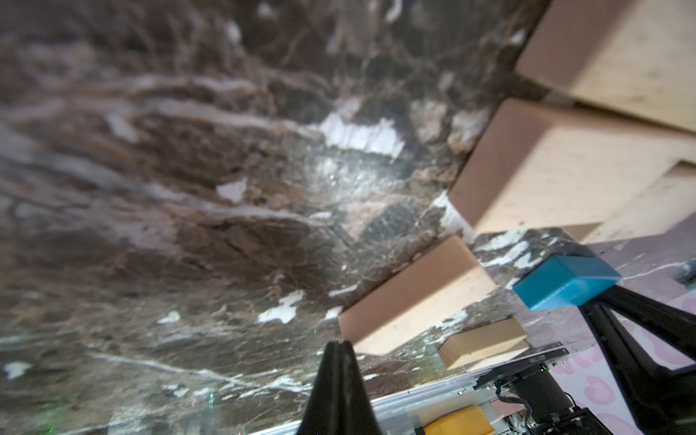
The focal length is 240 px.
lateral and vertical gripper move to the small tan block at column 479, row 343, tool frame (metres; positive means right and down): 0.102, 0.069
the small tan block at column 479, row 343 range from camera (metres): 0.178
